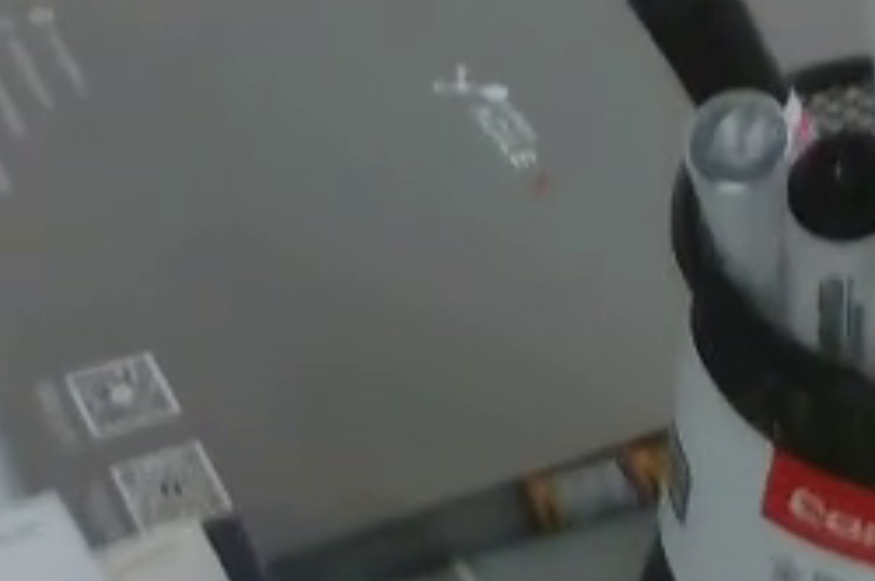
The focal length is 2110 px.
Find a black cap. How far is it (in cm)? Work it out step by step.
Location: (845, 187)
Edge pixels: (845, 131), (845, 239)
Span in pixels = 239 - 131 = 108 px
True span ≈ 1.6 cm
Distance = focal length × true span / span in pixels = 2110 × 1.6 / 108 = 31.3 cm
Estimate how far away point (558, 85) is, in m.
0.53
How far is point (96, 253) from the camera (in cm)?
48.4
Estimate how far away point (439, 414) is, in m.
0.45
